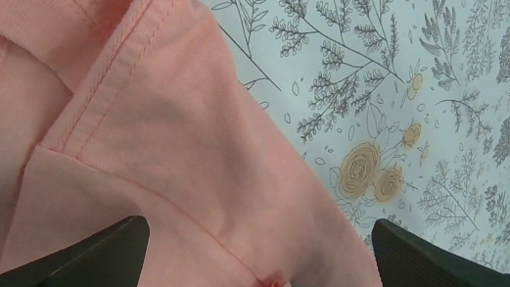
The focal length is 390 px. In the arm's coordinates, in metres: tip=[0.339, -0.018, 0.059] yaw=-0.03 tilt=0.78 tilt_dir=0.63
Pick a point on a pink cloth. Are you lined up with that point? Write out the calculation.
Pink cloth: pixel (104, 111)
Spot straight below the gripper: (218, 199)
Error right in the picture ≈ -0.043 m
Error up in the picture ≈ 0.047 m
Picture right, in the arm's axes = (cos(yaw), sin(yaw)) = (cos(-0.03), sin(-0.03)) = (1.000, -0.030)
Picture up, in the arm's axes = (-sin(yaw), cos(yaw)) = (0.030, 1.000)
Move = error right × picture right + error up × picture up = -0.043 × (1.000, -0.030) + 0.047 × (0.030, 1.000) = (-0.042, 0.048) m
New position = tip + move = (0.339, -0.018) + (-0.042, 0.048) = (0.297, 0.030) m
Length of the move = √((-0.042)² + 0.048²) = 0.064 m
Lined up (within 0.02 m)? 0.064 ≥ 0.02, so no
